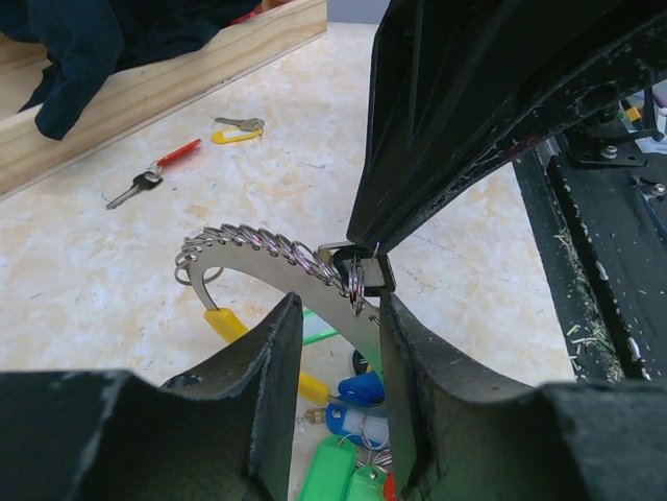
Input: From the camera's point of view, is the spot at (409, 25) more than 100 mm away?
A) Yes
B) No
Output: A
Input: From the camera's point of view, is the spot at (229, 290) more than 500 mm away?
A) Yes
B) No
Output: B
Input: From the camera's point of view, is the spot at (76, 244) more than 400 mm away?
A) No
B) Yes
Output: A
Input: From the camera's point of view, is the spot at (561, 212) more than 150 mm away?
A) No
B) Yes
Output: B
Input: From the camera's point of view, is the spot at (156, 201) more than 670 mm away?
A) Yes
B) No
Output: B
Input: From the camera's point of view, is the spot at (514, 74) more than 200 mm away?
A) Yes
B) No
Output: B
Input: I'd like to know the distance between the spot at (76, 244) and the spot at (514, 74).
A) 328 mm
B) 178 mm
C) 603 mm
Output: A
